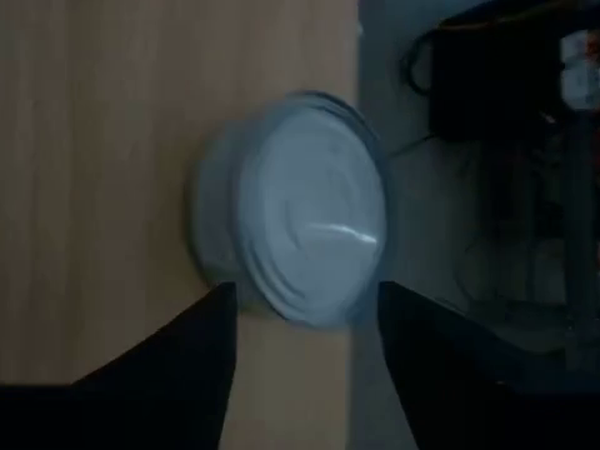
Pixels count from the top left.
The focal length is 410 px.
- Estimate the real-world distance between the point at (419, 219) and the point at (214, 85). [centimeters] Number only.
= 172
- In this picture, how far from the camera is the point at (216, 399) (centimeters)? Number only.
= 8
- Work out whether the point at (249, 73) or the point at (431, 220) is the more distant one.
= point at (431, 220)
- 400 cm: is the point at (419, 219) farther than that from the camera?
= No.
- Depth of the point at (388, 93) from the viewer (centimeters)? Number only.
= 169
